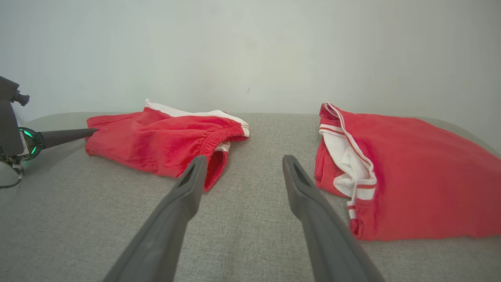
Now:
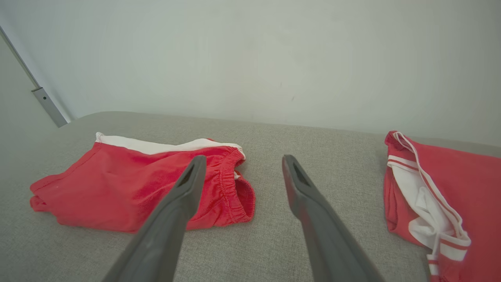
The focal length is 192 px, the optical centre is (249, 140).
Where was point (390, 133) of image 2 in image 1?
[322, 105]
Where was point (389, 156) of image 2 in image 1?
[321, 125]
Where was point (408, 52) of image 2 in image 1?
[344, 39]
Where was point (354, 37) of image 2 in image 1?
[296, 27]
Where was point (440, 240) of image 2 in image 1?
[356, 186]
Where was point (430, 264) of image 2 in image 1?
[349, 210]
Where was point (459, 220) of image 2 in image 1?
[371, 165]
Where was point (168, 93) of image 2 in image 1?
[126, 92]
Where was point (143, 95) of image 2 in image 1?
[100, 96]
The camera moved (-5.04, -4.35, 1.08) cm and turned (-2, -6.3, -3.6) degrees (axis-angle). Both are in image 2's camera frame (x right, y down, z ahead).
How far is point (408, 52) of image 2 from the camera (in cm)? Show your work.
Same point in image 1: (344, 39)
Lens distortion: too large to triangulate
Estimated depth: about 37.0 cm
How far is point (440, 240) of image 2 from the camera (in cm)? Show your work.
Same point in image 1: (356, 186)
Lens distortion: too large to triangulate
Estimated depth: about 16.1 cm
